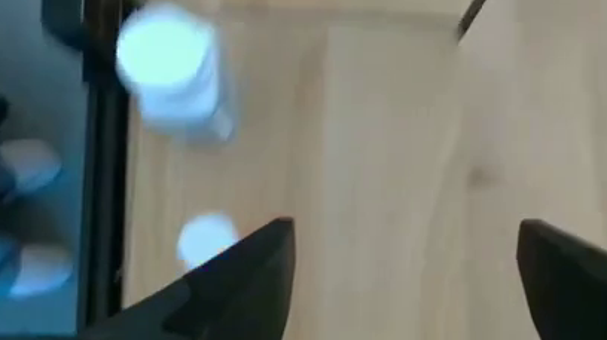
Question: What's the distance from my viewpoint to the spot at <600, 14>? Roughly is fine.
Answer: That's 0.34 metres.

Question: What's the range from the camera to the spot at <469, 118>? Roughly is fine.
Answer: It's 0.34 metres away.

Question: Would you say the spot at <286, 72> or the spot at <17, 58> is farther from the camera?
Answer: The spot at <17, 58> is deeper.

Question: Is the spot at <182, 226> further back in the scene than the spot at <226, 266>?
Answer: Yes

Question: Let me know the depth of the spot at <332, 128>. Roughly is fine.
Answer: It's about 0.29 metres away.

Question: What distance is there between the spot at <286, 72> and the spot at <469, 118>? Roughly is fine.
Answer: It's about 0.14 metres.

Question: What's the length of the vector from the spot at <182, 226> to the spot at <226, 266>? Roughly is fine.
Answer: Best guess: 0.21 metres.

Question: Taking depth into account, what's the distance between the spot at <17, 58> and the spot at <600, 14>? Roughly is fine.
Answer: Somewhere around 1.24 metres.

